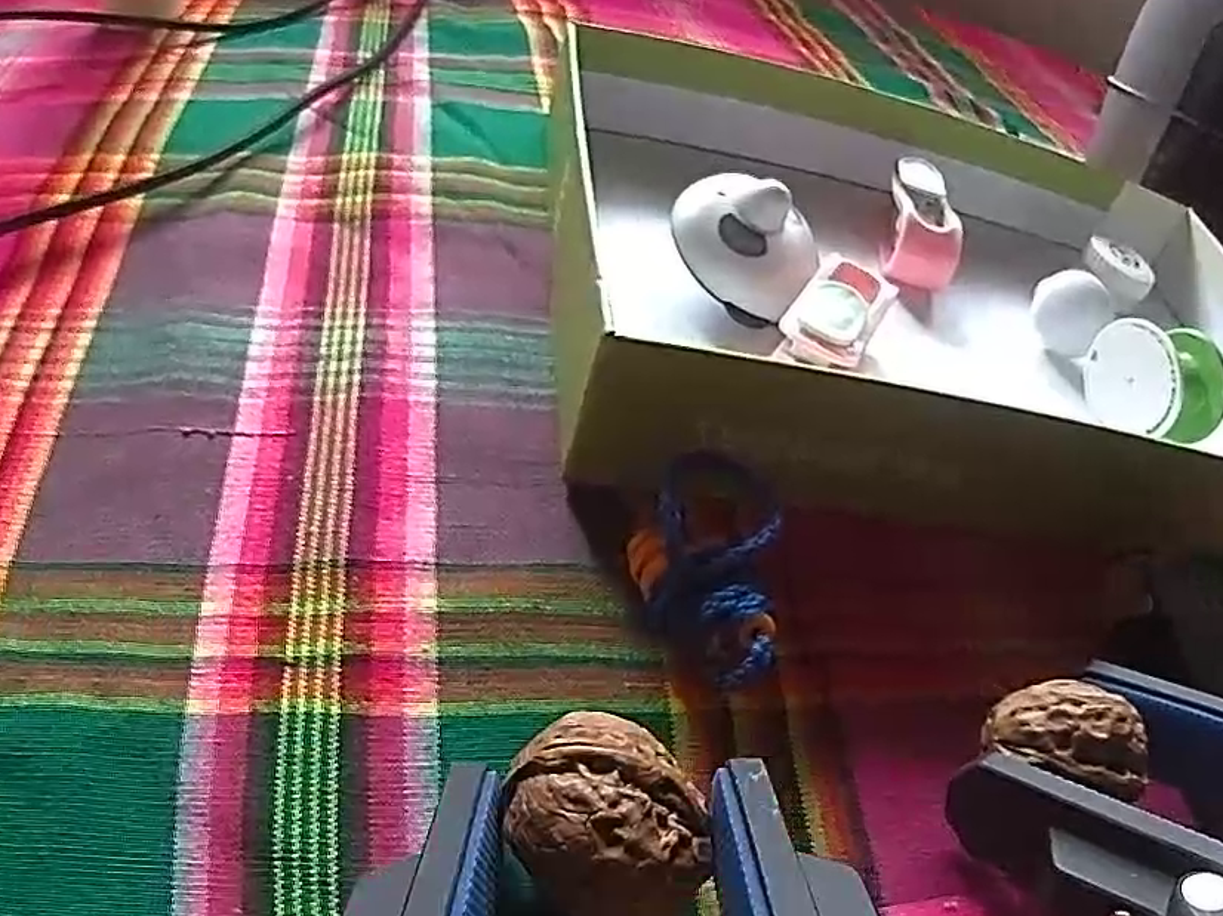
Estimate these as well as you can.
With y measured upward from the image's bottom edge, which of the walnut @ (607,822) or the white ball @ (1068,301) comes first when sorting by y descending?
The white ball.
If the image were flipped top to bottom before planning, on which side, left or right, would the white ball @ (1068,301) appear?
Right.
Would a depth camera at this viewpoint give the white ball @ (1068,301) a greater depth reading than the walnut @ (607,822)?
Yes.
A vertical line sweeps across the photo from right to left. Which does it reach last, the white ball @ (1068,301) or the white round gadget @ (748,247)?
The white round gadget.
